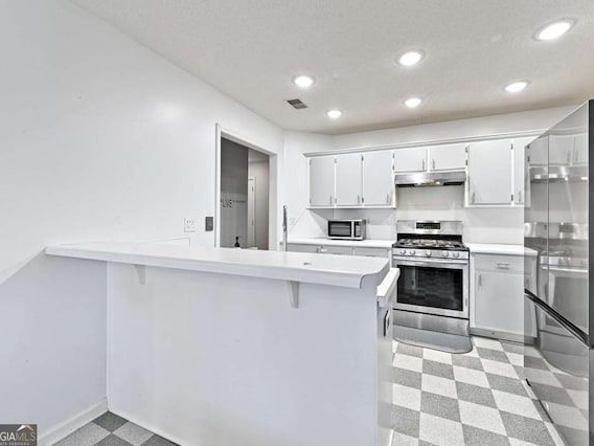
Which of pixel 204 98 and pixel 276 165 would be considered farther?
pixel 276 165

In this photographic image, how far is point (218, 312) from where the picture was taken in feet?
4.75

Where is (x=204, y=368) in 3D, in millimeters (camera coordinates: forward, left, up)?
(1502, 475, -746)

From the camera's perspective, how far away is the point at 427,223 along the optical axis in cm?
364

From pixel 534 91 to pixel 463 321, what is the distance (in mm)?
2364

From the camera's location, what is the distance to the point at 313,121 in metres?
3.73

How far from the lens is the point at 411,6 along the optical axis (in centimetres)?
164

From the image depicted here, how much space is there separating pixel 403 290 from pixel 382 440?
6.99 ft

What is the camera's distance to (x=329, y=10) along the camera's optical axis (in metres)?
1.70

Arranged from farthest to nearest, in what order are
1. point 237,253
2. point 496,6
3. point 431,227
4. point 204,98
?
point 431,227, point 204,98, point 496,6, point 237,253

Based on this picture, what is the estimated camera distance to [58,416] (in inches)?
65.2

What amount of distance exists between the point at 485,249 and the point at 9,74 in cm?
377

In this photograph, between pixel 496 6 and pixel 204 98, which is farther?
pixel 204 98

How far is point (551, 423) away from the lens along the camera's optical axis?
165cm

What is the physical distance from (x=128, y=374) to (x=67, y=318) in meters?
0.48

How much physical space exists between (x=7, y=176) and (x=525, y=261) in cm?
317

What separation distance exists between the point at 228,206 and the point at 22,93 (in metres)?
2.56

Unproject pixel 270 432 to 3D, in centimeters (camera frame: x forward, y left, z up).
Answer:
(133, 12, -96)

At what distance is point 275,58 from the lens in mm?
2221

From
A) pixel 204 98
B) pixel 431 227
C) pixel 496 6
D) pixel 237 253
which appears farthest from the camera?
pixel 431 227

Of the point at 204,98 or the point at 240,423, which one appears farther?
the point at 204,98

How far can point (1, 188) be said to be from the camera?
4.64ft

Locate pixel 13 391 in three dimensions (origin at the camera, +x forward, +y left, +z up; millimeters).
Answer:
(1488, 1416, -838)
